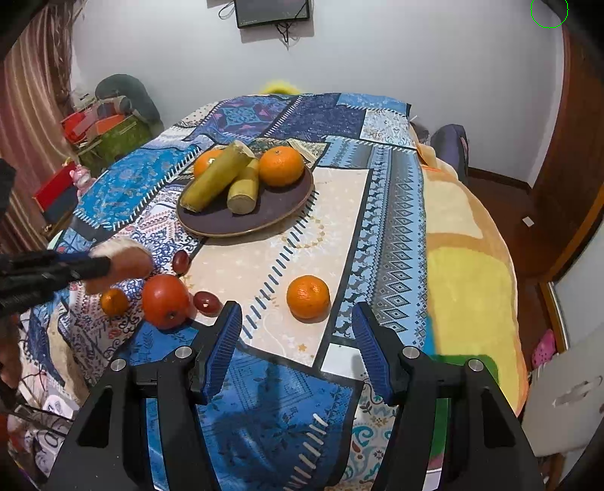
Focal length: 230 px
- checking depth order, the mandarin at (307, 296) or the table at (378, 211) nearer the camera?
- the mandarin
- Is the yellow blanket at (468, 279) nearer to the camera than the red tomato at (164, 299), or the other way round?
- the red tomato
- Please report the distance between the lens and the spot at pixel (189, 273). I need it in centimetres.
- roughly 23.4 centimeters
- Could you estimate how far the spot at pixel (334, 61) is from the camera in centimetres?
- roughly 97.1 centimeters
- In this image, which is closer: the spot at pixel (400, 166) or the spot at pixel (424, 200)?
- the spot at pixel (424, 200)
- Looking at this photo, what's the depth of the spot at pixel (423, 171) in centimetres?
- roughly 32.4 centimeters
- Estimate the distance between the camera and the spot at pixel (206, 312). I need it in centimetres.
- roughly 19.1 centimeters
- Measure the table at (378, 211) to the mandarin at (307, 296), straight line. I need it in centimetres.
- roughly 15.5 centimeters
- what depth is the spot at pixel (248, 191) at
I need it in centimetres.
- roughly 27.1 centimeters
